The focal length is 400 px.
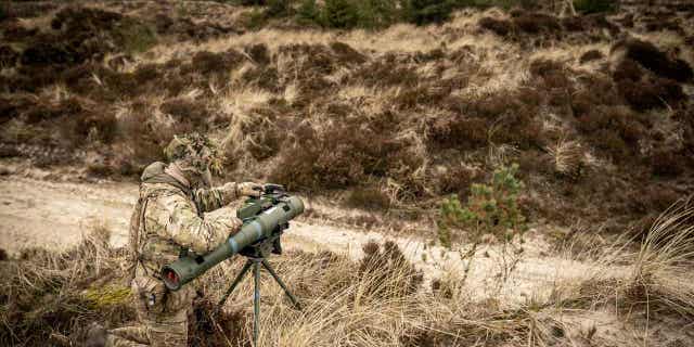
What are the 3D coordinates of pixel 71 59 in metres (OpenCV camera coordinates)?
(-9.67, -4.01, 13.88)

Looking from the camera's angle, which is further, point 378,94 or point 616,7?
point 616,7

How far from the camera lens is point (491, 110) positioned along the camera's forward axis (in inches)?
329

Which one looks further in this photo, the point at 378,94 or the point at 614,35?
the point at 614,35

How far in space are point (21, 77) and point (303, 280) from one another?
1314cm

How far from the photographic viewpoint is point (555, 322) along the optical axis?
343 cm

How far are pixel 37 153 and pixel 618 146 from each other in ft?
39.5

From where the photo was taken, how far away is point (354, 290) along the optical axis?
3939 millimetres

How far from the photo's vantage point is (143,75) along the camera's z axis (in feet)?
39.4

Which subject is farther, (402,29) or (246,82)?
(402,29)

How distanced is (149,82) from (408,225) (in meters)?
9.32

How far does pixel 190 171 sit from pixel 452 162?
18.9 feet

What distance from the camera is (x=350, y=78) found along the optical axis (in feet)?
35.9

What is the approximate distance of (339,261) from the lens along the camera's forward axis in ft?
15.7

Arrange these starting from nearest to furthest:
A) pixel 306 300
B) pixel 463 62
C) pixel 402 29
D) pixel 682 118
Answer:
pixel 306 300 → pixel 682 118 → pixel 463 62 → pixel 402 29

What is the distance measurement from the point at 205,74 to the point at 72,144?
452 cm

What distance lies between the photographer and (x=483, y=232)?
425 centimetres

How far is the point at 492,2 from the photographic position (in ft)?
51.9

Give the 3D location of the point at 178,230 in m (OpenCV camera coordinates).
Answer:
(-1.10, 0.37, 2.58)

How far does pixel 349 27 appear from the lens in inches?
600

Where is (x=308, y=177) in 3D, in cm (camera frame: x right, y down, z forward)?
(-73, 7, 746)

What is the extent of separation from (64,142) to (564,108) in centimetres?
1109

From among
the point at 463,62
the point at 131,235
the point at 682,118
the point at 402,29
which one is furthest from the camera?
the point at 402,29
